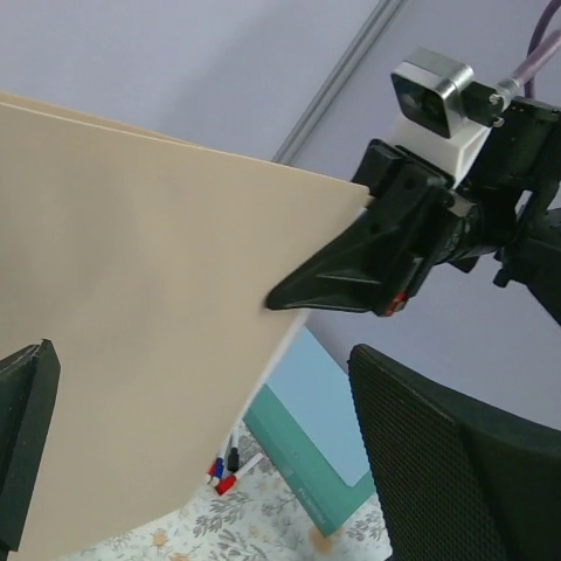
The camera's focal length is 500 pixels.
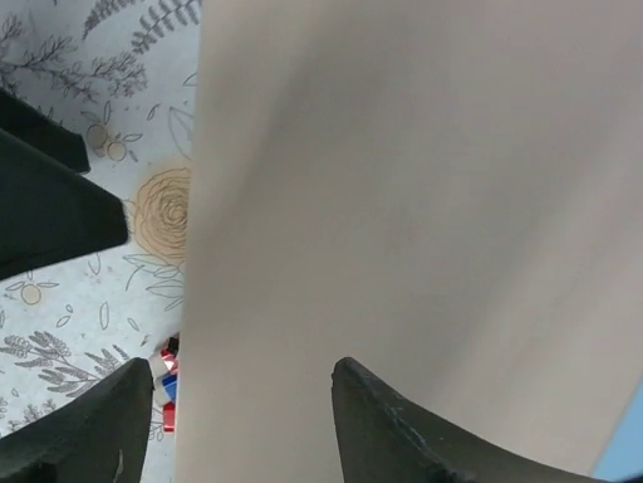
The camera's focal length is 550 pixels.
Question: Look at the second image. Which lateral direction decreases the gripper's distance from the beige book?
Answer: right

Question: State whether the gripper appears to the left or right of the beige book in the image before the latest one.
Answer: right

